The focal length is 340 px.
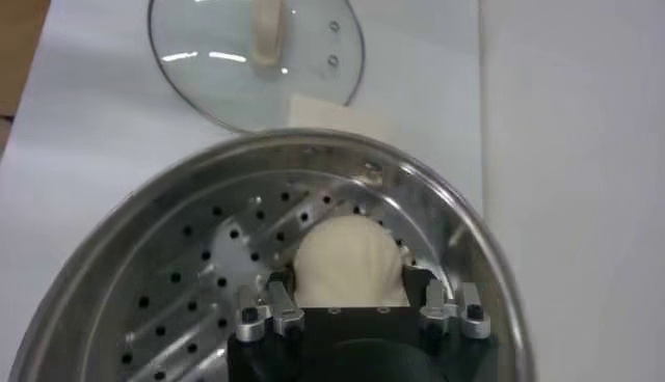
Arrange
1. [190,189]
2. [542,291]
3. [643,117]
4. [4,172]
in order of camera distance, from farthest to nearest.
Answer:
[542,291], [643,117], [4,172], [190,189]

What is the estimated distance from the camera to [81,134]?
1.241 ft

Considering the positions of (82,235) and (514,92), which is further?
(514,92)

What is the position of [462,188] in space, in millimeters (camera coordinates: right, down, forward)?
(191, -13, 510)

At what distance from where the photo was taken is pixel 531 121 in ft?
1.55

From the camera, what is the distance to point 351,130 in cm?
47.2

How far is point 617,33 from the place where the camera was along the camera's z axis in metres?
0.42

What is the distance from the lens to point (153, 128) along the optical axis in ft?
1.32

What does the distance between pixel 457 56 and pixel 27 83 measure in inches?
22.81

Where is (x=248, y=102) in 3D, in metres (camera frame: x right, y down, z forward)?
(-0.110, -0.122, 0.438)

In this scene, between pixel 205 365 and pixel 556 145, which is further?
pixel 556 145

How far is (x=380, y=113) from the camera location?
49.2 centimetres

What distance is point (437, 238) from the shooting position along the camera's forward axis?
0.905 feet

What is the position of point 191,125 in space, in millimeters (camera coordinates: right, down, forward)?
(-174, -88, 415)

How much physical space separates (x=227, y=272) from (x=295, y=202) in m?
0.07

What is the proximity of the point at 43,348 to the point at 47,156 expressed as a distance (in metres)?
0.29

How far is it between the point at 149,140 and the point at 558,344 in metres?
0.62

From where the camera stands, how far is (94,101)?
389 mm

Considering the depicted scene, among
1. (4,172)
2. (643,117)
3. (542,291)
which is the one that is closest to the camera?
(4,172)

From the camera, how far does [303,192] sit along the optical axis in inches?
11.15

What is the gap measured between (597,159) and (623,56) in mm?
129

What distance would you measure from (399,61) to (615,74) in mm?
276

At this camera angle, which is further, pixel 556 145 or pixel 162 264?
pixel 556 145
